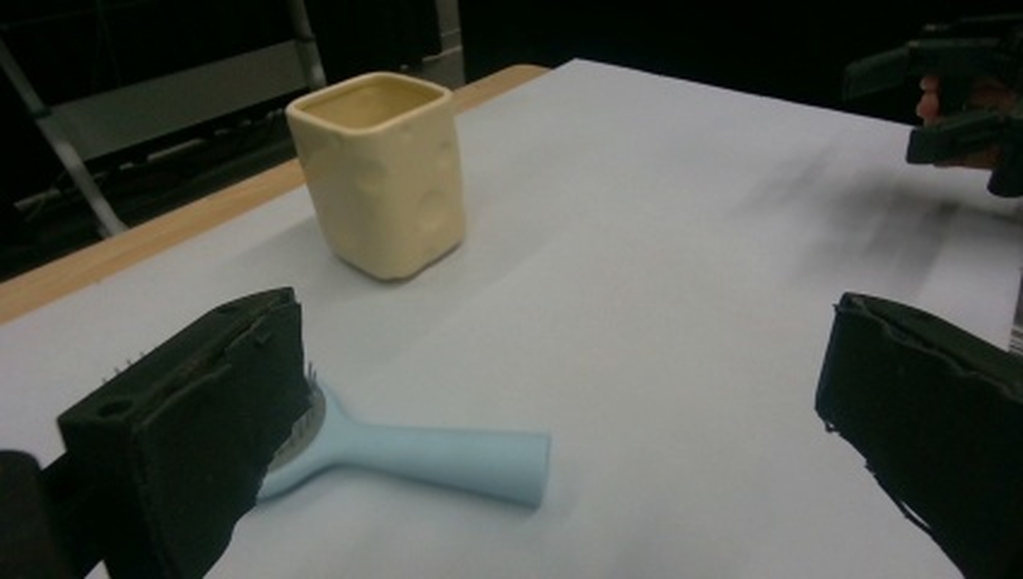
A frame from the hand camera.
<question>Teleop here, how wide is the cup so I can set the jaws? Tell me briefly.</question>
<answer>Close to 99 millimetres.</answer>
